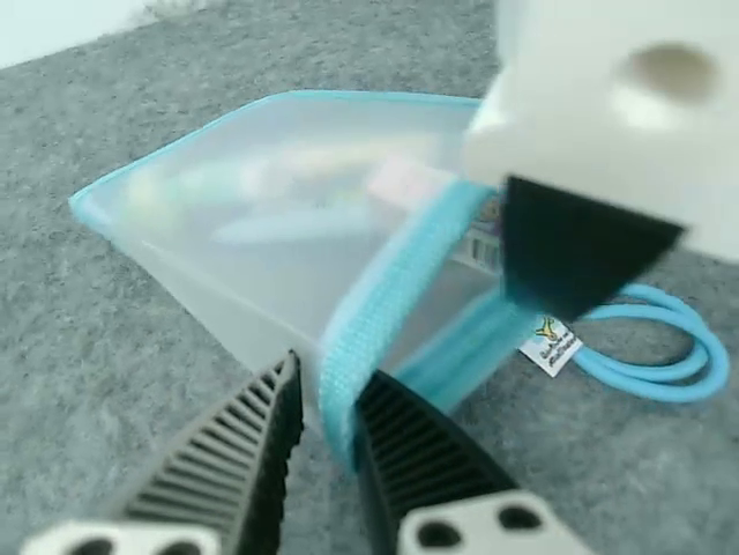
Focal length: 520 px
<question>Can you measure point x=328, y=165 to point x=446, y=460, in inches?</question>
<answer>About 6.8 inches.</answer>
<question>What depth would a depth sensor at the camera report for point x=328, y=165, in inches?</question>
<answer>About 9.4 inches.</answer>
<question>Straight-line distance, point x=89, y=494 to point x=626, y=375, in inches?</question>
<answer>About 7.7 inches.</answer>
<question>Which is nearer to us in this shot, point x=89, y=494 or point x=446, y=460?</question>
<answer>Point x=446, y=460.</answer>
<question>How far off is point x=34, y=57 from whoever took this picture, in inches?</question>
<answer>About 13.4 inches.</answer>
<question>Tell me the distance from the viewpoint to point x=626, y=375. I need it in inches.</question>
<answer>About 7.5 inches.</answer>
<question>How far is point x=471, y=97 from where the picture was taken, in inches?</question>
<answer>About 11.2 inches.</answer>
<question>What distance is point x=44, y=180 from the camera at, in inches?</question>
<answer>About 10.8 inches.</answer>
